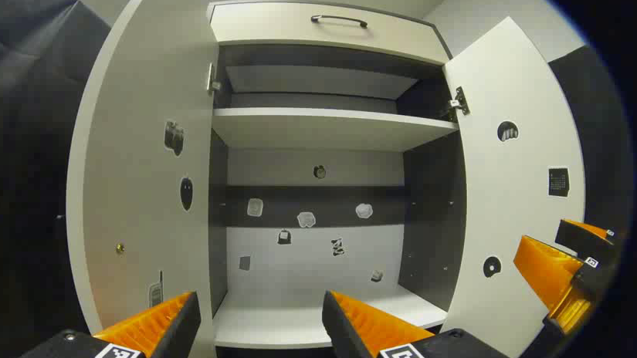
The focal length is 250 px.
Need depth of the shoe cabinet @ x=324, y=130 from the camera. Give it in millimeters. Around 534 mm
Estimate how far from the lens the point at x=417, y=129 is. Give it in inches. Around 20.7 in
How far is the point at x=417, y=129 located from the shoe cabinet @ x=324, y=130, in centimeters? Around 21.4 cm
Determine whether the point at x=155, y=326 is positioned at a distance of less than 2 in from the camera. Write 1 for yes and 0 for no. 0
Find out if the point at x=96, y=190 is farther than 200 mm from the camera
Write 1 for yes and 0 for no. 0
